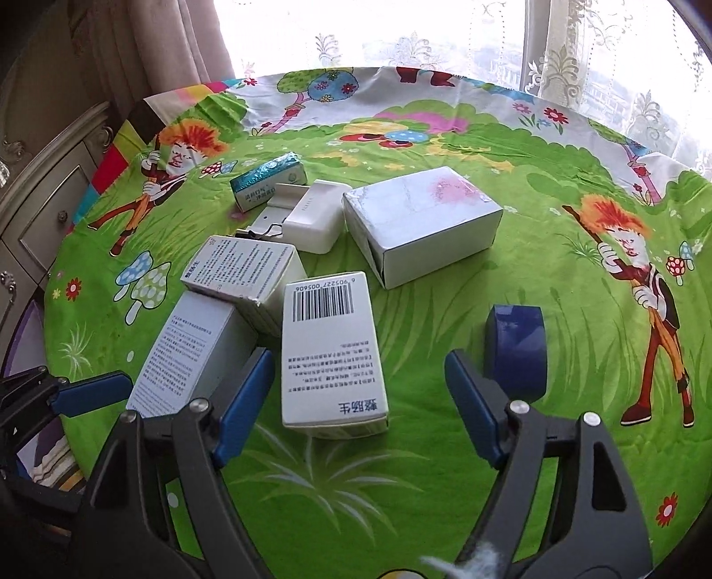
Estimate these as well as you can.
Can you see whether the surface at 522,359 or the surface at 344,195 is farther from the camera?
The surface at 344,195.
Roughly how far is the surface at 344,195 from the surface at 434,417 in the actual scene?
Approximately 145 millimeters.
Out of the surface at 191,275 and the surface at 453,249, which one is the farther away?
The surface at 453,249.
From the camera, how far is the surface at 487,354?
Approximately 129 millimeters.
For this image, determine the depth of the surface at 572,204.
Approximately 213 millimeters.
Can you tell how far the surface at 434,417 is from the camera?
Approximately 119 millimeters.
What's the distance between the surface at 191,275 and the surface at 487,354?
Approximately 171 millimeters.
